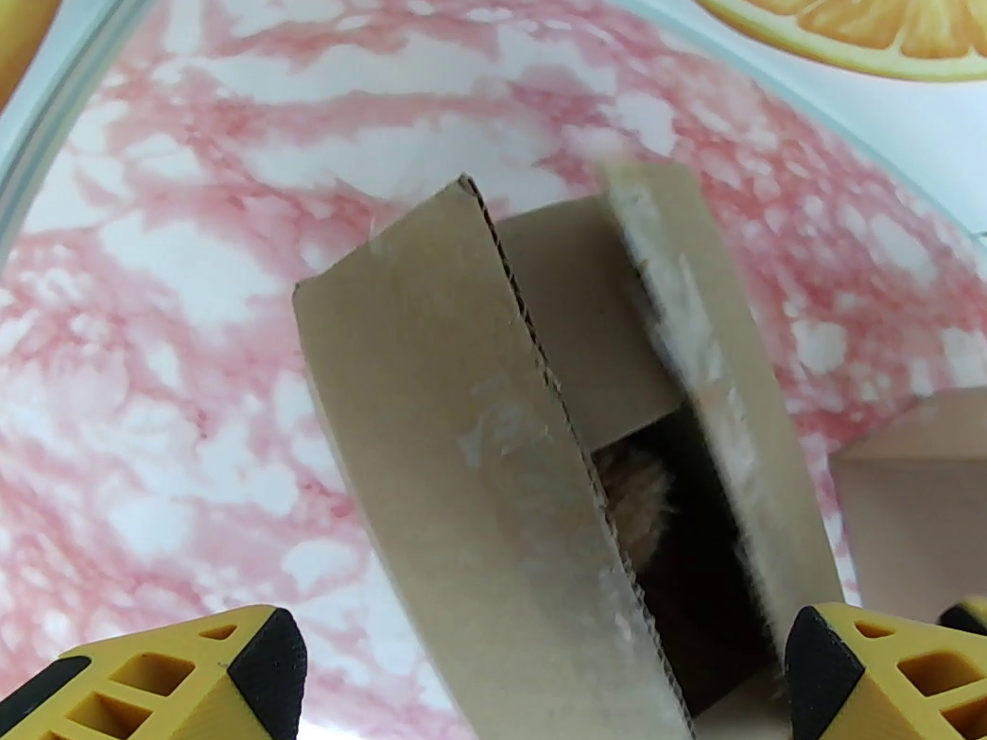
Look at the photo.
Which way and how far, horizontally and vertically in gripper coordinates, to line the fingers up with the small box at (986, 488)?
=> 0.244 m to the right, 0.111 m down
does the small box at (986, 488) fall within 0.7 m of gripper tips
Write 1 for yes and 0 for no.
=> 1
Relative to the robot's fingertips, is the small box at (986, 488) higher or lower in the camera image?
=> higher
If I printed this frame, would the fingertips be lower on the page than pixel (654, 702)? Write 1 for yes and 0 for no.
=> 0
